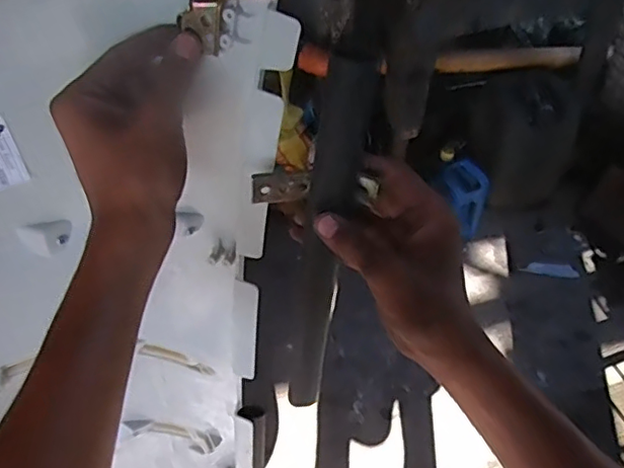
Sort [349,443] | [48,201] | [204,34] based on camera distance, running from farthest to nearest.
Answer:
[349,443] > [48,201] > [204,34]

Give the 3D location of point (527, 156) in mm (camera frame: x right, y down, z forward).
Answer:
(700, -252, 1923)

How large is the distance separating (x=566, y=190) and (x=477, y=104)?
0.417m

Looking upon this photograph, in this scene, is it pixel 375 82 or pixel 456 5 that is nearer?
pixel 456 5

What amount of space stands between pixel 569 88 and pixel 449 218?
1809 mm

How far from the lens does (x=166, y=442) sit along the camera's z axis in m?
0.648

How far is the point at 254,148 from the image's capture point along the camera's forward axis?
0.395m

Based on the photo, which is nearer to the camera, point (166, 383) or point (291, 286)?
point (291, 286)

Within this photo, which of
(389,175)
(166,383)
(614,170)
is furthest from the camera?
(614,170)

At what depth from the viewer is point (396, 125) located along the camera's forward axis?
1876 mm

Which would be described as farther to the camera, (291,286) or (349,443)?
(349,443)

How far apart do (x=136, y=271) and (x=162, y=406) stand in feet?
1.142

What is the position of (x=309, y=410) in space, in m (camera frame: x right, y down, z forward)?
(-0.007, 0.464, 1.530)

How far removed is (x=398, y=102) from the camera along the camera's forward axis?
1.824 metres

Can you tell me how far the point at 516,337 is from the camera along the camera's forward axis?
1.890 meters

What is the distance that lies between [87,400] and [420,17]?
1.525 metres

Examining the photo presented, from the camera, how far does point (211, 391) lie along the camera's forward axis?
0.608m

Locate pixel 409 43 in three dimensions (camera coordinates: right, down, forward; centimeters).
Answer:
(27.7, -54.2, 166.4)

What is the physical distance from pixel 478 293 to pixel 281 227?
62.04 inches

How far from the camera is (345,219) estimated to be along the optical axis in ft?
1.246

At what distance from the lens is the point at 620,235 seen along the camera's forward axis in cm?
195.6

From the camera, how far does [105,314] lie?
0.282 meters

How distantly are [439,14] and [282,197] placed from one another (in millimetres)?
1353
